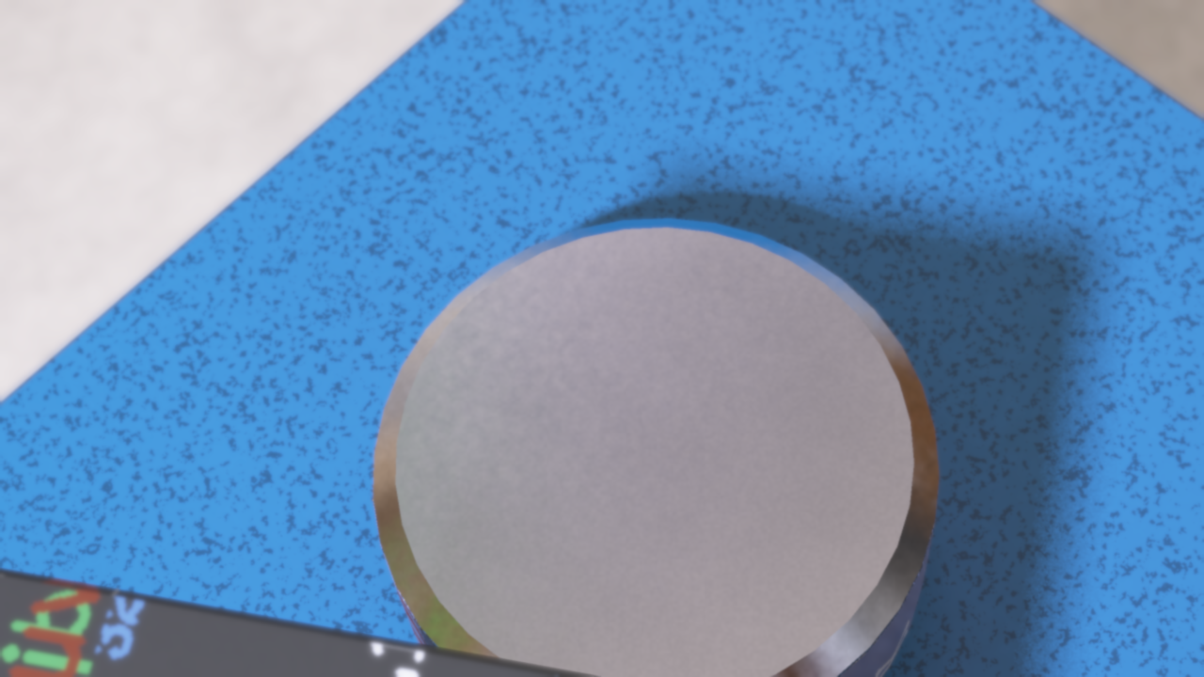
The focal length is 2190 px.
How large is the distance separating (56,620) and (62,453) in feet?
0.724

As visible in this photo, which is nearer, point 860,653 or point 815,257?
point 860,653

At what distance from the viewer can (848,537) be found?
1.043ft

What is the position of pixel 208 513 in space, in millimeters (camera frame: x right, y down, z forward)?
(-65, 29, 364)

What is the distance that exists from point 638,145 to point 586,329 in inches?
2.57

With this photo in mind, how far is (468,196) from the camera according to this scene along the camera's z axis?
1.275 ft

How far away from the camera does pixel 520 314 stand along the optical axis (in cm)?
33.8

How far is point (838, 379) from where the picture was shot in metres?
0.329

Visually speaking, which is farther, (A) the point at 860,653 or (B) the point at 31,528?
(B) the point at 31,528

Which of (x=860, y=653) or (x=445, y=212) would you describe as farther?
(x=445, y=212)

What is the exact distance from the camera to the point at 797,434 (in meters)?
0.326

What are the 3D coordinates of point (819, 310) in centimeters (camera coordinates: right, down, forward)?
(3.3, -0.4, 33.5)

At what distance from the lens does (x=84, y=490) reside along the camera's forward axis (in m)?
0.367

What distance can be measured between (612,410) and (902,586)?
5.0 cm

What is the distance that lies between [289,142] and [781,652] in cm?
115.4

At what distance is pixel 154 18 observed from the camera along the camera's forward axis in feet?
4.856

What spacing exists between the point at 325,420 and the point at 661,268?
0.224 feet

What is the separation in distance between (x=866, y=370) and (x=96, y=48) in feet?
4.001

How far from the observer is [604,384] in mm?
331

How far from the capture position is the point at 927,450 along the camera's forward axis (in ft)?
1.070

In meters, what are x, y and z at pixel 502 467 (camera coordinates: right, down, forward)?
(-0.015, 0.019, 0.326)
